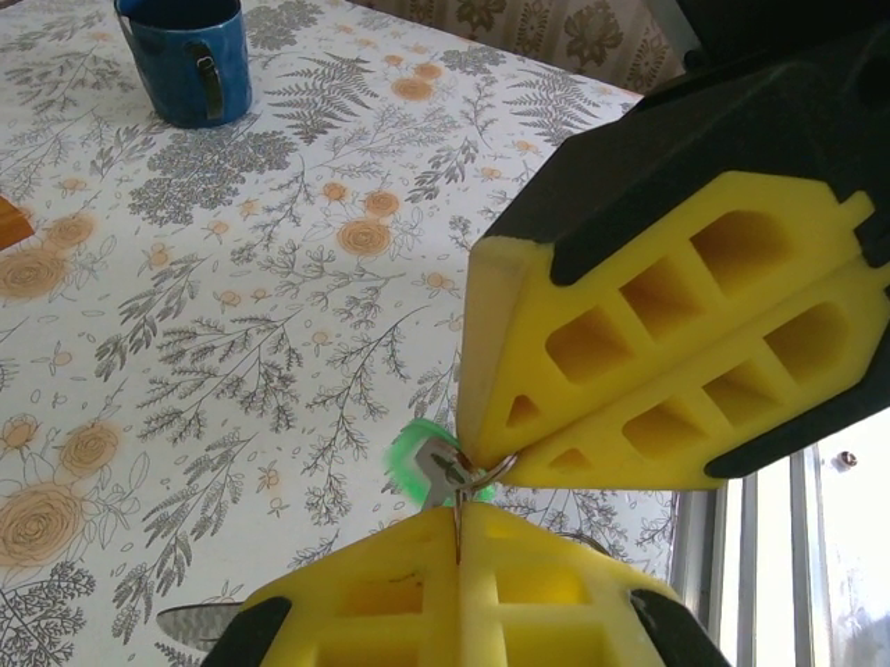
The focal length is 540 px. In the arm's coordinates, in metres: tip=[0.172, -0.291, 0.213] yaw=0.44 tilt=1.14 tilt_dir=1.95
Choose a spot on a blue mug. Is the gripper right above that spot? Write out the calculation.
Blue mug: at (188, 57)
Spot straight below the gripper: below the image
Offset right in the image ≈ -0.183 m
Offset up in the image ≈ 0.379 m
Image right, in the arm's axes = (cos(yaw), sin(yaw)) = (cos(0.44), sin(0.44)) = (0.905, 0.426)
Image up, in the arm's axes = (-sin(yaw), cos(yaw)) = (-0.426, 0.905)
Move = offset right × image right + offset up × image up = -0.183 × (0.905, 0.426) + 0.379 × (-0.426, 0.905) = (-0.327, 0.265) m
Target = tip + move = (0.172, -0.291) + (-0.327, 0.265) = (-0.155, -0.026) m
Distance to move = √((-0.327)² + 0.265²) = 0.421 m
Lined up (within 0.02 m)? 0.421 ≥ 0.02, so no
